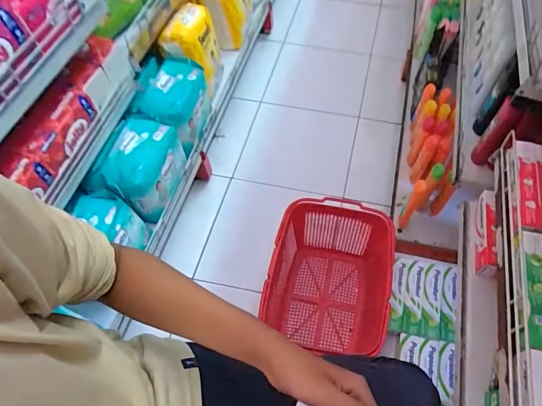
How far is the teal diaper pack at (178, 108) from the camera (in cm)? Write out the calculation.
Opposite edges: (141, 70), (206, 123)
Actual span ≈ 23.9 cm
Span in pixels = √((206 − 141)² + (123 − 70)²) = 84 px
Focal length ≈ 360 px
Distance = focal length × actual span / span in pixels = 360 × 23.9 / 84 = 102.4 cm
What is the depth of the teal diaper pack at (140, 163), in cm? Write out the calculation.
Opposite edges: (168, 125), (126, 203)
Actual span ≈ 23.0 cm
Span in pixels = √((168 − 126)² + (203 − 125)²) = 89 px
Distance = focal length × actual span / span in pixels = 360 × 23.0 / 89 = 93.0 cm
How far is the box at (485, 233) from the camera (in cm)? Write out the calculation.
Opposite edges: (485, 190), (488, 275)
Actual span ≈ 16.1 cm
Span in pixels = √((488 − 485)² + (275 − 190)²) = 85 px
Distance = focal length × actual span / span in pixels = 360 × 16.1 / 85 = 68.2 cm
